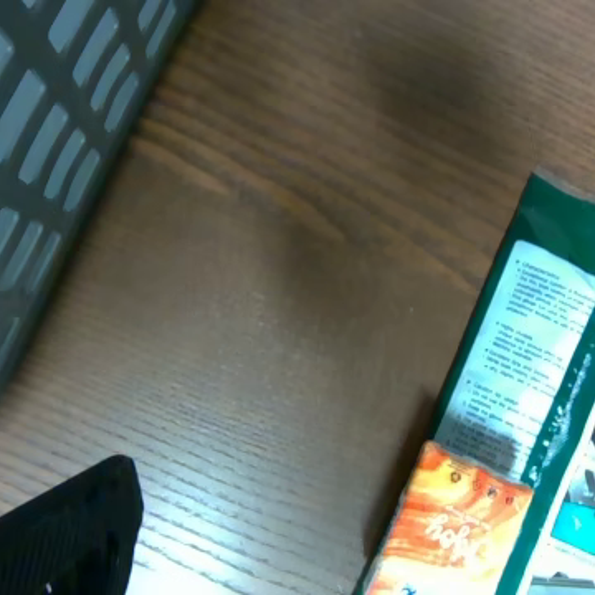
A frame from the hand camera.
Q: Please tell me the depth of the orange packet as seen from the camera.
A: 23.4 cm
Q: Relative to the gripper, is the orange packet on the left? Return a boolean.
A: False
